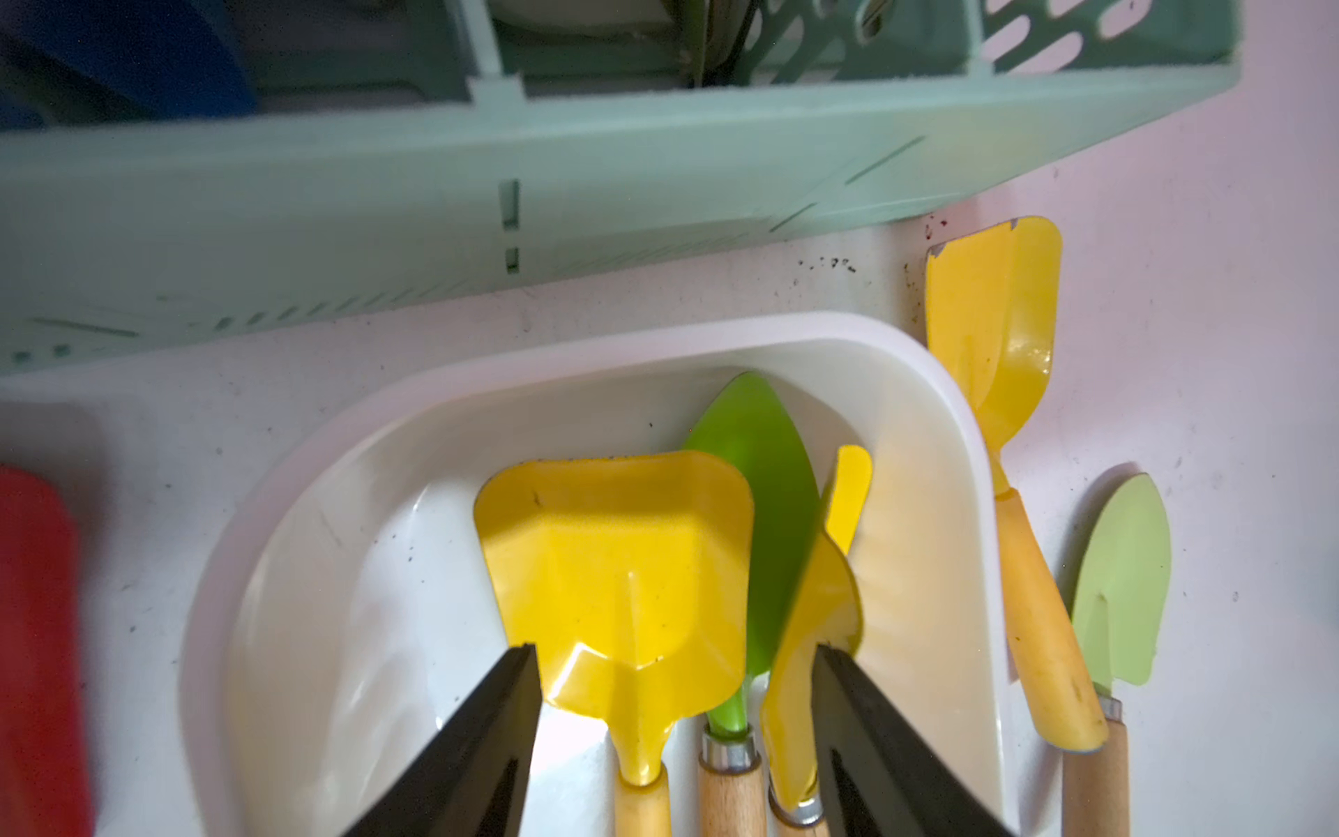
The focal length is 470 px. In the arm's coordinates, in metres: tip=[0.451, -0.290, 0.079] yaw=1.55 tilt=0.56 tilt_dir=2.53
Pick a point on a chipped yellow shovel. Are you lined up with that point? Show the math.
Chipped yellow shovel: pixel (616, 542)
Going straight down, the gripper lands at: (633, 611)
Offset right in the picture ≈ -0.005 m
Offset up in the picture ≈ 0.018 m
Picture right, in the arm's axes = (cos(yaw), sin(yaw)) = (cos(1.55), sin(1.55)) = (0.021, 1.000)
Picture up, in the arm's axes = (-sin(yaw), cos(yaw)) = (-1.000, 0.021)
Move = offset right × picture right + offset up × picture up = -0.005 × (0.021, 1.000) + 0.018 × (-1.000, 0.021) = (-0.018, -0.005) m
New position = tip + move = (0.451, -0.290) + (-0.018, -0.005) = (0.433, -0.295) m
Distance to move = √((-0.018)² + (-0.005)²) = 0.019 m
Lined up (within 0.02 m)? 0.019 < 0.02, so yes
